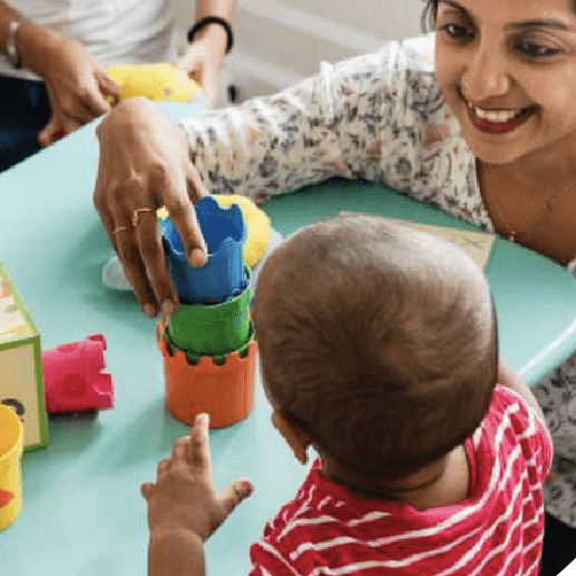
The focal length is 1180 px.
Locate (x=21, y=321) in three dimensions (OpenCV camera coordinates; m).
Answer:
(-0.16, 0.02, 0.72)

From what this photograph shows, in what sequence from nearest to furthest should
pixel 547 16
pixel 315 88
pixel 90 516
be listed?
1. pixel 90 516
2. pixel 547 16
3. pixel 315 88

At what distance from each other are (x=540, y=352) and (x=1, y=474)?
15.1 inches

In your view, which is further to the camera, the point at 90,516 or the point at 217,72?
the point at 217,72

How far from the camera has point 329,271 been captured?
56 centimetres

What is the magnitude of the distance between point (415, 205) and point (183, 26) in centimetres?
56

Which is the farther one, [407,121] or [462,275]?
[407,121]

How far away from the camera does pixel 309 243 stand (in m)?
0.57

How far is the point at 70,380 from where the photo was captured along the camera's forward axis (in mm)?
756

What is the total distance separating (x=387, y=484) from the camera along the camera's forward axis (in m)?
0.61

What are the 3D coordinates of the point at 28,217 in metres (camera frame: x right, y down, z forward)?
(-0.21, -0.06, 0.94)

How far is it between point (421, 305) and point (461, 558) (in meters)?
0.15

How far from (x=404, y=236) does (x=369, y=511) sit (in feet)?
0.47

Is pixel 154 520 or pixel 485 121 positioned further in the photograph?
pixel 485 121

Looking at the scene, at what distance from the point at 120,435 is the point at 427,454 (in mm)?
249

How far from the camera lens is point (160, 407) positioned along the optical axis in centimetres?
78

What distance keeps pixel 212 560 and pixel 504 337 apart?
0.28 metres

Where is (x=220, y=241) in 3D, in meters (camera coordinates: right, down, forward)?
(-0.05, -0.03, 0.80)

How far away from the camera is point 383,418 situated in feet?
1.85

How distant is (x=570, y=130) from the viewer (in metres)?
0.96

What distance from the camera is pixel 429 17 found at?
100 centimetres

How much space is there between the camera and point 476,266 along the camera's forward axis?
60cm

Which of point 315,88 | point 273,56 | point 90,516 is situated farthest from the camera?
point 273,56
